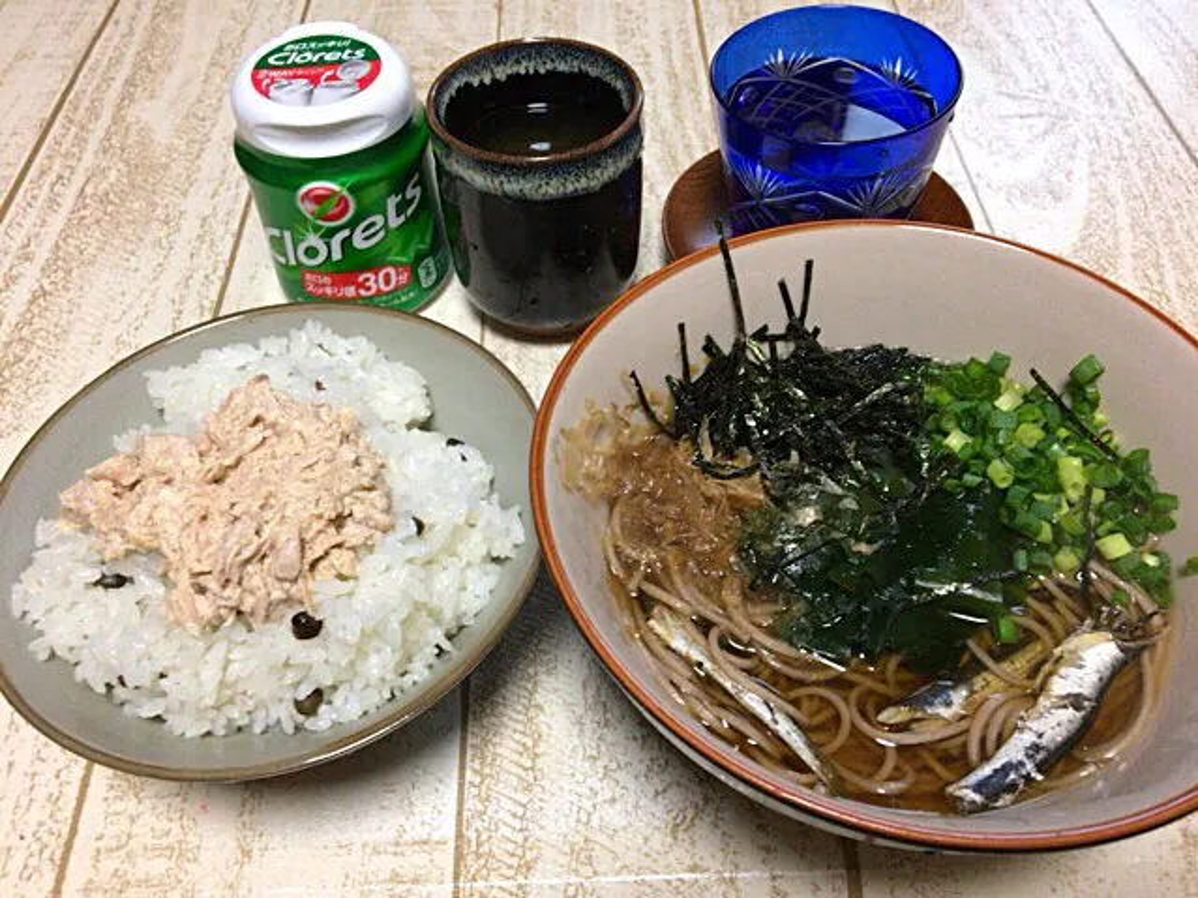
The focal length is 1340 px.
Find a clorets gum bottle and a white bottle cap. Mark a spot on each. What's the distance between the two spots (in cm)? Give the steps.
Clorets gum bottle: at (340, 169), depth ≈ 41.5 cm
White bottle cap: at (321, 92), depth ≈ 41.2 cm
Offset across the image ≈ 2.4 cm
Depth offset = 41.5 - 41.2 = 0.3 cm
Straight-line distance = √(offset across the image² + depth offset²) = √(2.4² + 0.3²) = 2.4 cm
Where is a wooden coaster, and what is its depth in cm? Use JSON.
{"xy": [711, 203], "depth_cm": 47.4}
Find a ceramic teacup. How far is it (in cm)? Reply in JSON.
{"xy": [540, 180], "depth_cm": 40.1}
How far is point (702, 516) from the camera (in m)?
0.389
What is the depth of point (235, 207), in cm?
52.5
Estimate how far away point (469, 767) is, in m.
0.374
